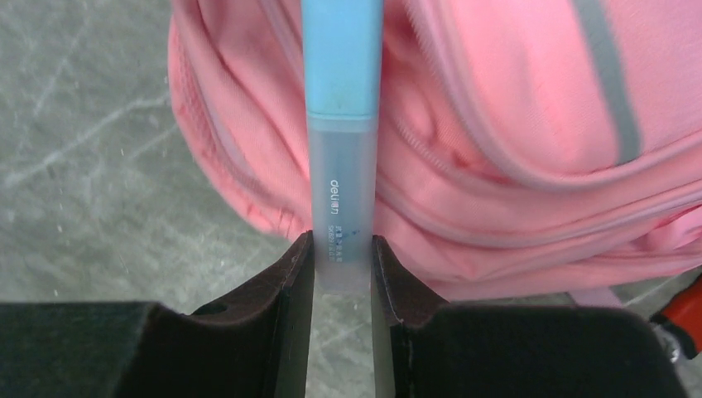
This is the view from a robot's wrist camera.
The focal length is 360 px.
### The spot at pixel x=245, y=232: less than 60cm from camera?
yes

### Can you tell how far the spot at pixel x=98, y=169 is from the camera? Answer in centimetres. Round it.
24

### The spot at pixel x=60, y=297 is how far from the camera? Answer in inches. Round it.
10

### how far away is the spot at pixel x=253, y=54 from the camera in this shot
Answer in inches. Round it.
6

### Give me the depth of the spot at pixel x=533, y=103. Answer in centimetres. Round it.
12

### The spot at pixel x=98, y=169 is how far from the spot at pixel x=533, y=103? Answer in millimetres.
268

